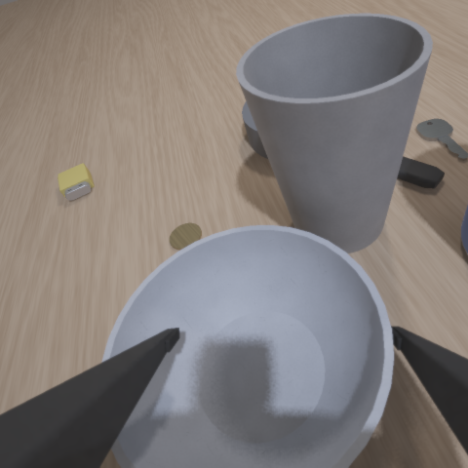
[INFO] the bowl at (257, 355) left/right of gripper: Left
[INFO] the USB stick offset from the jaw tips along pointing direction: 83 millimeters
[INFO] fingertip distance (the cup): 84 millimeters
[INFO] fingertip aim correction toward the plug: 167 millimeters left and 69 millimeters up
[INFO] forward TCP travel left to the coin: 86 millimeters
